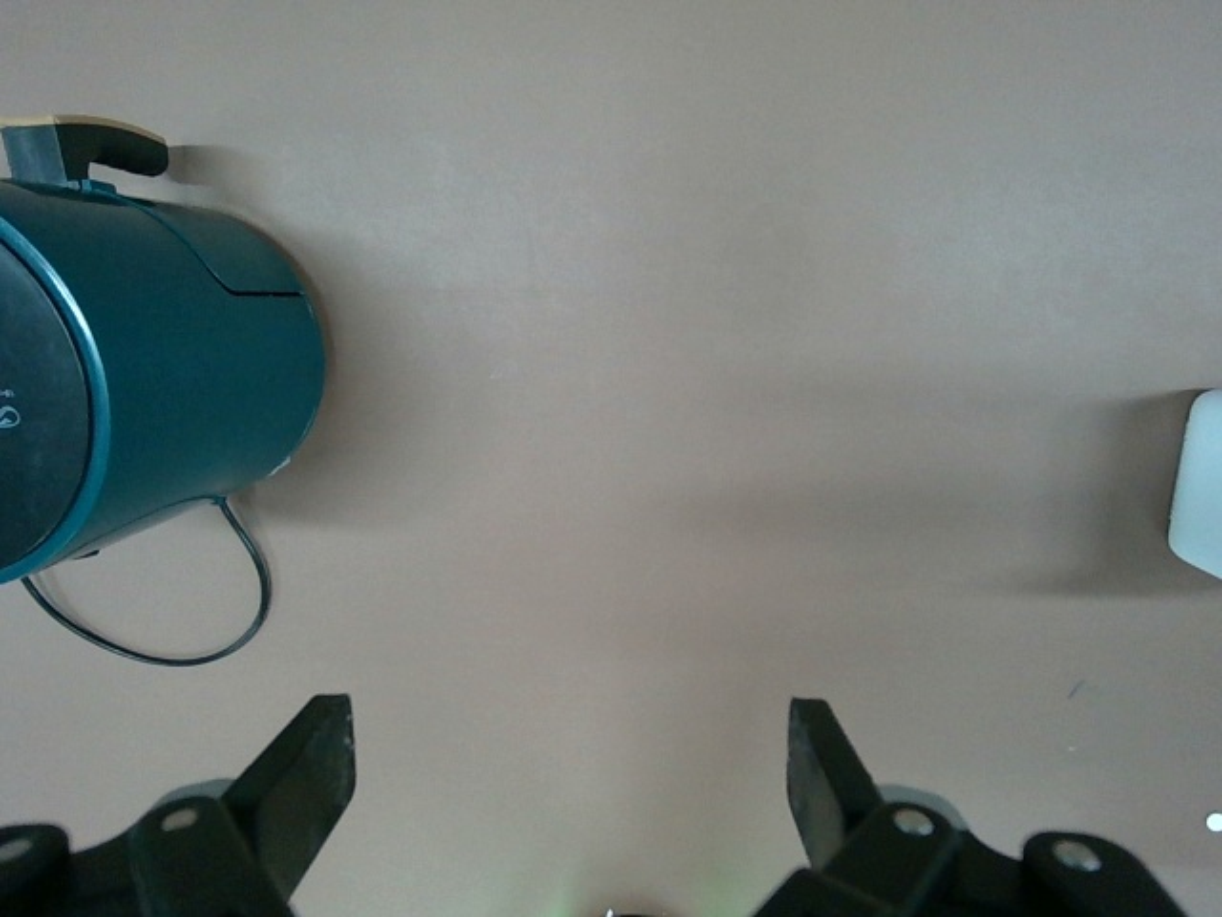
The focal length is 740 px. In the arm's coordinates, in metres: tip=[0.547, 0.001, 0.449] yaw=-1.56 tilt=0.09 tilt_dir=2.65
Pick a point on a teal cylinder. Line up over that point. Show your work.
Teal cylinder: at (163, 367)
Where the gripper would land: (627, 452)
Offset right in the picture ≈ -0.242 m
Offset up in the picture ≈ 0.082 m
Picture right, in the arm's axes = (cos(yaw), sin(yaw)) = (cos(-1.56), sin(-1.56)) = (0.011, -1.000)
Picture up, in the arm's axes = (-sin(yaw), cos(yaw)) = (1.000, 0.011)
Move = offset right × picture right + offset up × picture up = -0.242 × (0.011, -1.000) + 0.082 × (1.000, 0.011) = (0.079, 0.243) m
Target = tip + move = (0.547, 0.001) + (0.079, 0.243) = (0.626, 0.244) m
Distance to move = √(0.079² + 0.243²) = 0.256 m
Lined up before moving (within 0.02 m)? 0.256 ≥ 0.02, so no
